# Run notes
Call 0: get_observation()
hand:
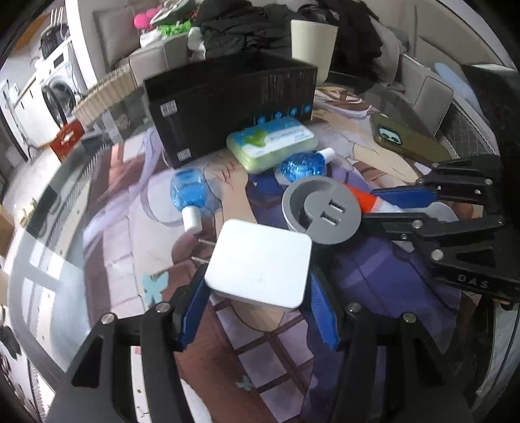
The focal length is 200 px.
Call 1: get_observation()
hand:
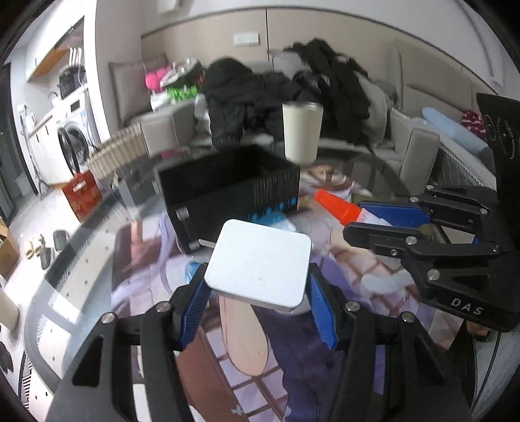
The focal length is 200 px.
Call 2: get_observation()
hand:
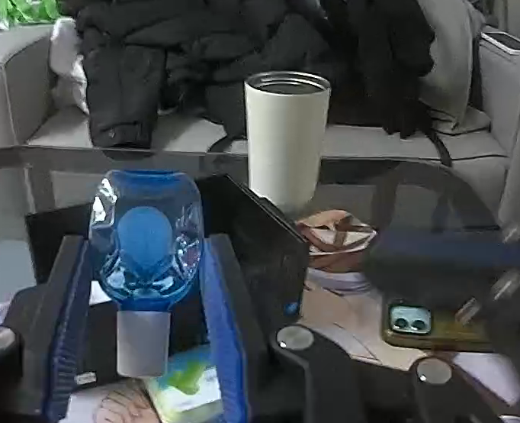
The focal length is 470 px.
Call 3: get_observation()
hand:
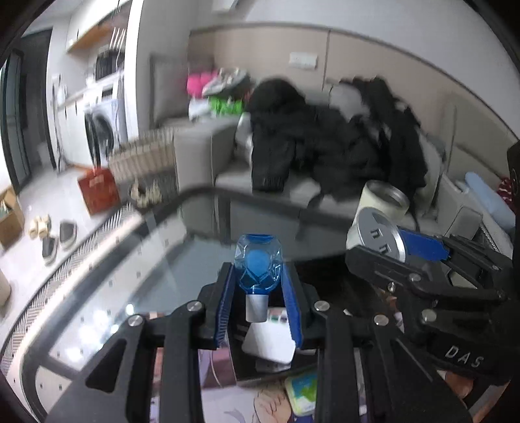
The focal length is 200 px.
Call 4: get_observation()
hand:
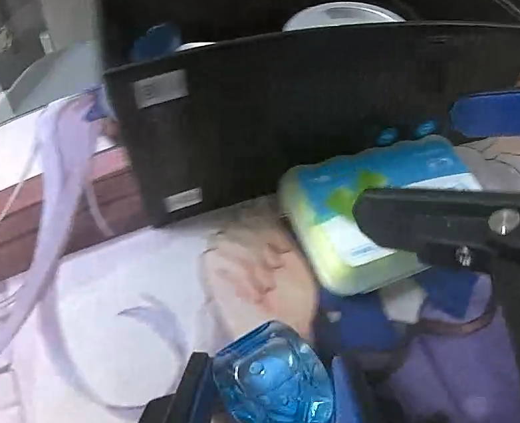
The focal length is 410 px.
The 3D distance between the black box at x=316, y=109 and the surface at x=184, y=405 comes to 4.0 inches.
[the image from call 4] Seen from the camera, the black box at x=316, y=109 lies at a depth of 5.4 inches.
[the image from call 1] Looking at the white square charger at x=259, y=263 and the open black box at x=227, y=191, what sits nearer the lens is the white square charger.
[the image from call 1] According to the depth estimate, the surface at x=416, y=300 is 6.5 inches from the camera.
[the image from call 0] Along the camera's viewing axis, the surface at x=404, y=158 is 7.5 inches out.
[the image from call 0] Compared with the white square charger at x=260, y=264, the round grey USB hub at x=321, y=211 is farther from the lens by 0.9 inches.
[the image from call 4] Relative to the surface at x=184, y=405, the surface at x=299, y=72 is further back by 1.3 inches.
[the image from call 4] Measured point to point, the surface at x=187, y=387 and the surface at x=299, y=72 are 3.8 inches apart.
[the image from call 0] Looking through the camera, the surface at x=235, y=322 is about 4.3 inches away.
